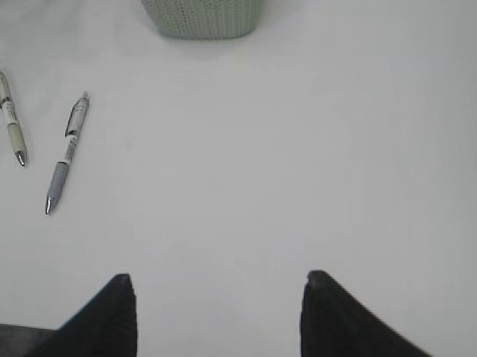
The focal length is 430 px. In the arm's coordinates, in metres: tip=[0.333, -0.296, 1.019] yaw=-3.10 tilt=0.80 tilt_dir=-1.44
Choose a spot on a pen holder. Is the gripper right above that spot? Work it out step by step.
Pen holder: pixel (192, 19)
Spot straight below the gripper: (238, 336)
Offset right in the image ≈ -0.040 m
Offset up in the image ≈ 0.332 m
Image right, in the arm's axes = (cos(yaw), sin(yaw)) = (cos(-3.10), sin(-3.10)) = (-0.999, -0.042)
Image up, in the arm's axes = (-sin(yaw), cos(yaw)) = (0.042, -0.999)
Move = offset right × image right + offset up × image up = -0.040 × (-0.999, -0.042) + 0.332 × (0.042, -0.999) = (0.054, -0.330) m
Target = tip + move = (0.333, -0.296) + (0.054, -0.330) = (0.387, -0.626) m
Distance to move = √(0.054² + (-0.330)²) = 0.334 m
Lined up (within 0.02 m)? 0.334 ≥ 0.02, so no
